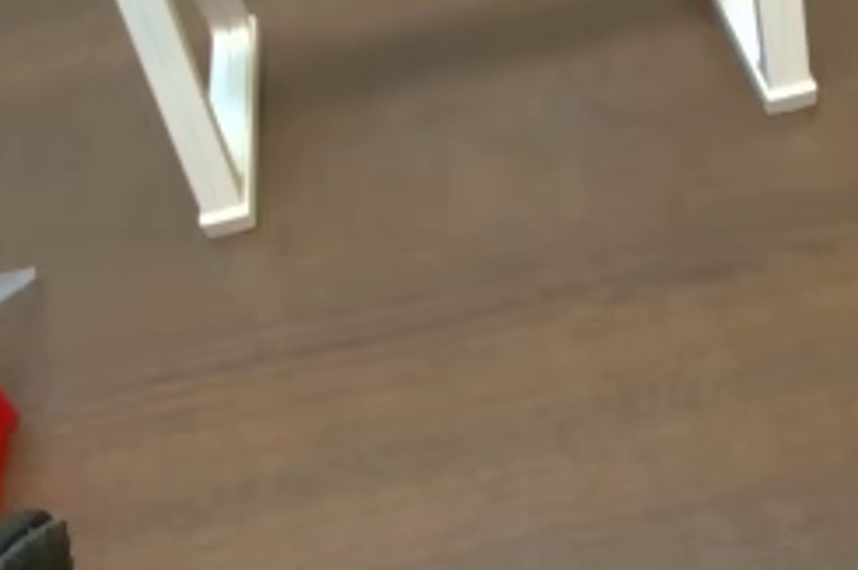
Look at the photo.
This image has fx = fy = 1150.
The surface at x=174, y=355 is 0 mm above the table.
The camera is 390 mm above the table.
